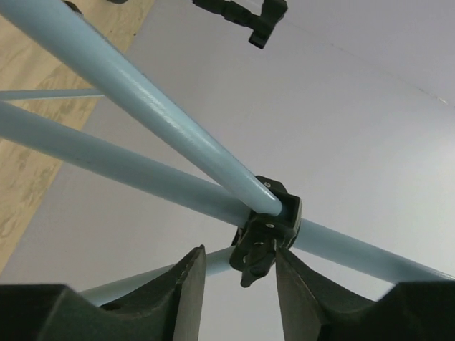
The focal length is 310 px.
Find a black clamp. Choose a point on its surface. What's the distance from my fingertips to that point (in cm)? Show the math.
Where the fingertips would meet: at (239, 249), depth: about 14.6 cm
Black clamp: at (266, 235), depth: about 16.7 cm
Forward = object depth - fingertip depth = 16.7 - 14.6 = 2.1 cm
Right of the fingertips: about 1.5 cm
Down from the fingertips: about -0.2 cm
Total distance = sqrt(forward^2 + right^2 + down^2) = sqrt(2.1^2 + 1.5^2 + (-0.2)^2) = 2.6 cm
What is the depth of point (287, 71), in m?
0.675
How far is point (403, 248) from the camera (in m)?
0.641
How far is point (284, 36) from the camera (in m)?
0.696
